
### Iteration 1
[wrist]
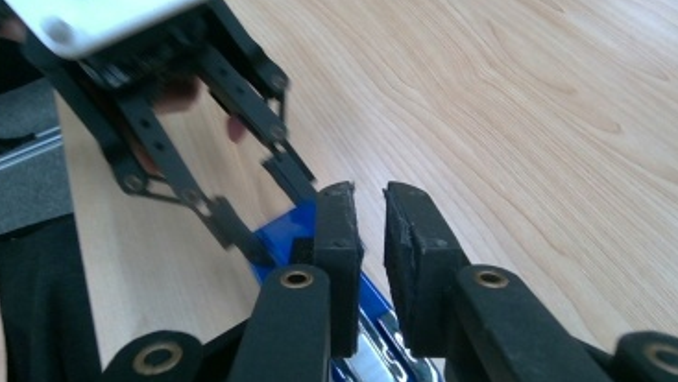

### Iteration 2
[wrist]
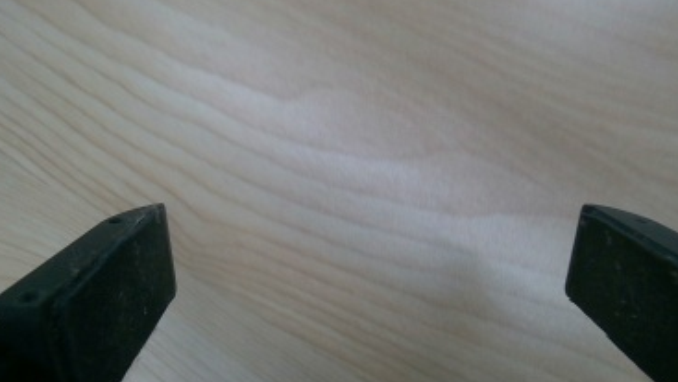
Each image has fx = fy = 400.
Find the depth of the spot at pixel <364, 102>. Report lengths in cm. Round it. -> 15
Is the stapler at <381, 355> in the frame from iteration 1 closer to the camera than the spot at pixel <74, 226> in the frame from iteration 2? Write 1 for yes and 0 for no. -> 0
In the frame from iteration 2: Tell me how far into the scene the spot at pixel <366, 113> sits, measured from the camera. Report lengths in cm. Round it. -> 15
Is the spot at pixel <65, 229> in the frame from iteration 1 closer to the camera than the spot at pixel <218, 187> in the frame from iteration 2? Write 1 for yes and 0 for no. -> 0
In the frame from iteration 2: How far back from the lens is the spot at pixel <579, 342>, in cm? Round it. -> 13
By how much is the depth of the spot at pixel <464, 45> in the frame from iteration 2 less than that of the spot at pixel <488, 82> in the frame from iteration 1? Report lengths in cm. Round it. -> 15
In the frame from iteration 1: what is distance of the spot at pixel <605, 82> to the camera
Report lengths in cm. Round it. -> 29
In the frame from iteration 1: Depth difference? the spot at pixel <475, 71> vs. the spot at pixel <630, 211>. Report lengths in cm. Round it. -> 7
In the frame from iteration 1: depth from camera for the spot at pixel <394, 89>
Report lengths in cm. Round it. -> 31
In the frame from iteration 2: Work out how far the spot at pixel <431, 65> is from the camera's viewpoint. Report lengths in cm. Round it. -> 15
